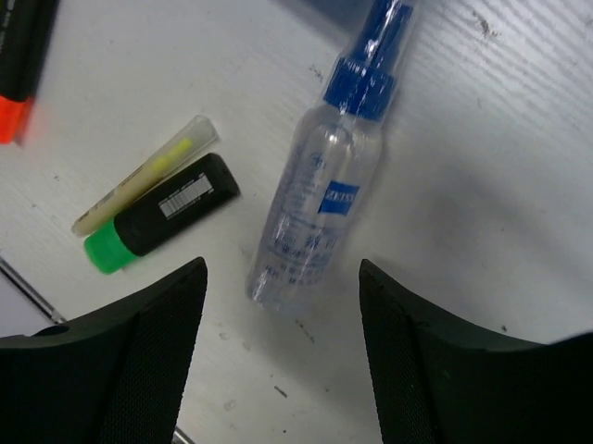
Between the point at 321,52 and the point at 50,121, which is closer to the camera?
the point at 321,52

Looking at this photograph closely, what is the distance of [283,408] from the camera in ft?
0.702

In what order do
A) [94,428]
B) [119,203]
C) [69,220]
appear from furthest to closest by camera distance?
[69,220] > [119,203] > [94,428]

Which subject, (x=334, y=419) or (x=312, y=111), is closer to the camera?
(x=312, y=111)

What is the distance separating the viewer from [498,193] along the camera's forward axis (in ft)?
0.452

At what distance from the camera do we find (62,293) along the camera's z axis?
0.846 ft

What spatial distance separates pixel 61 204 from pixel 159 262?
79mm

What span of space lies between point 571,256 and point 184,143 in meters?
0.169

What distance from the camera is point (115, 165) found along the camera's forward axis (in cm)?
20.2

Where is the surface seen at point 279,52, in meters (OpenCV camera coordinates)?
(-0.007, -0.073, 0.150)

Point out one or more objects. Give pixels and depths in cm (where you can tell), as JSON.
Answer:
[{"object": "clear blue-capped bottle", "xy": [320, 200]}, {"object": "green-tipped highlighter", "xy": [157, 222], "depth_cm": 18.5}, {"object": "beige stick", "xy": [144, 176], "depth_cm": 18.6}]

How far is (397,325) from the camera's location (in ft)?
0.305

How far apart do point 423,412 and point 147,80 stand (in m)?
0.181

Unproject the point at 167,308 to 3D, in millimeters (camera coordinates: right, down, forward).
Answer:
(-38, 24, 105)

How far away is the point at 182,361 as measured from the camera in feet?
0.396

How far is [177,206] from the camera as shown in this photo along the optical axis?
0.179 meters

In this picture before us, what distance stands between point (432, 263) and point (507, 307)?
0.115ft

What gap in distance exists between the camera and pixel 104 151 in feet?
0.662
